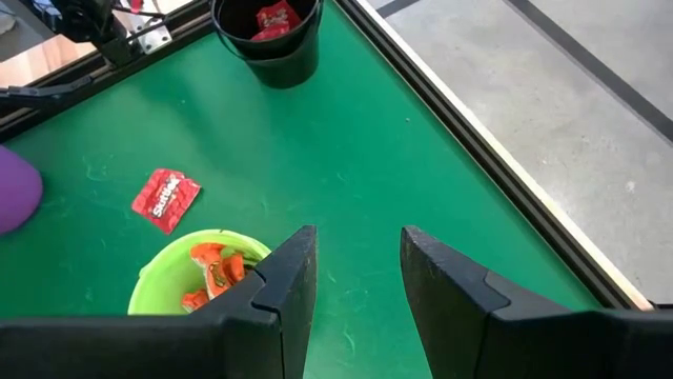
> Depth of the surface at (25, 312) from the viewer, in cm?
45.1cm, roughly.
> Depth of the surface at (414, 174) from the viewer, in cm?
45.9cm, roughly.
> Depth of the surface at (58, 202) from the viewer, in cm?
50.8cm, roughly.
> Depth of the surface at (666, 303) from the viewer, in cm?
108.3cm, roughly.
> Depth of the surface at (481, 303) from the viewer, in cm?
6.2cm, roughly.
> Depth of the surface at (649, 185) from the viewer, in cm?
122.5cm, roughly.
